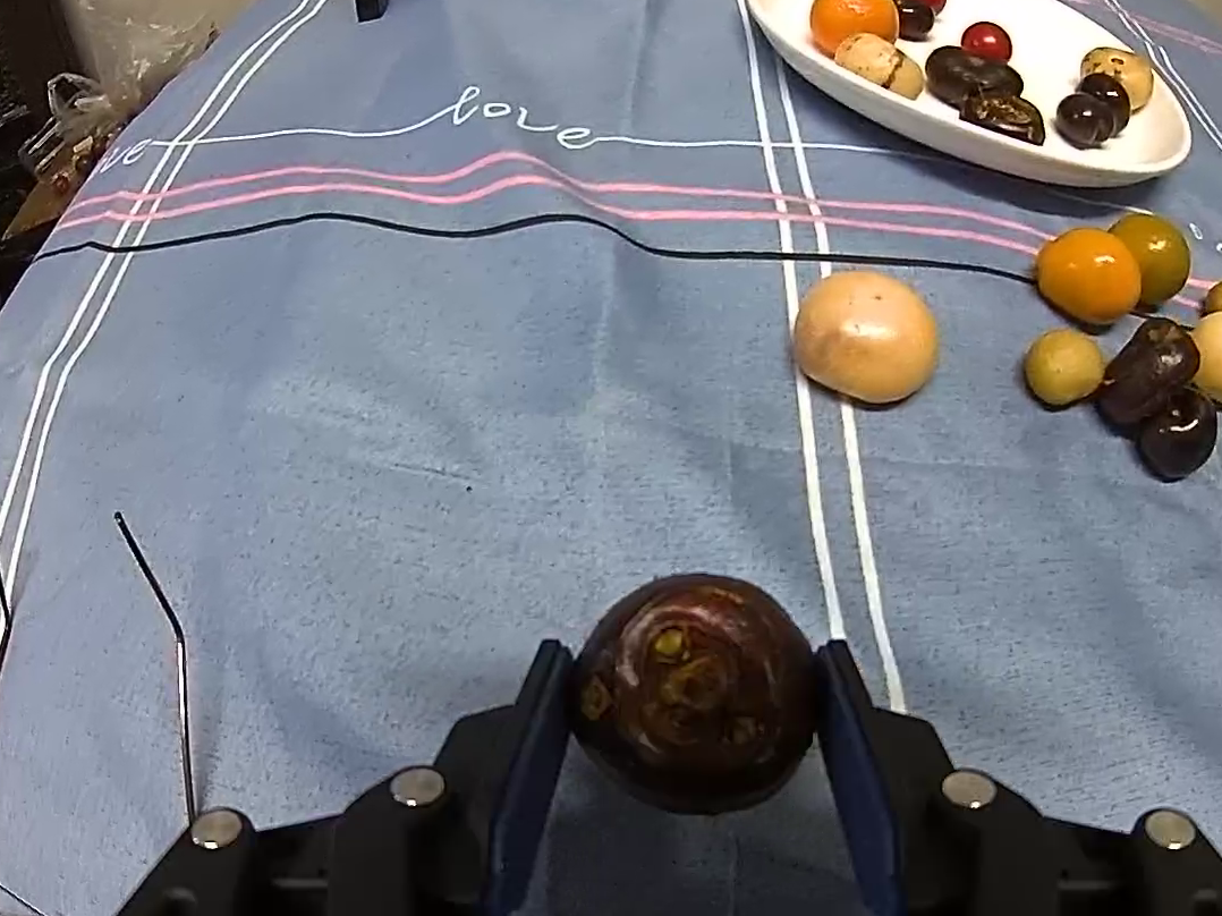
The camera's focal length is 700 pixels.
1. Along the camera's axes, how far is it from the pale round fruit at (863, 339) to the dark purple fruit at (693, 687) in each of left/right, up/down and forward/back? (in cm)
left: 5.0 centimeters, down: 7.3 centimeters, back: 9.2 centimeters
2. Across the image, toward the pale round fruit at (863, 339), which way does the white plate at (1052, 37) need to go? Left or right?
left
3. Is the dark purple fruit at (693, 687) too wide for fingers limited to a 6 centimeters opening? Return a boolean.
false
4. In this wrist-camera image, is the pale round fruit at (863, 339) farther from the camera than the white plate at (1052, 37) or closer to it?
closer
5. For reaching the white plate at (1052, 37), does the dark purple fruit at (693, 687) go up or down in the picture?
up
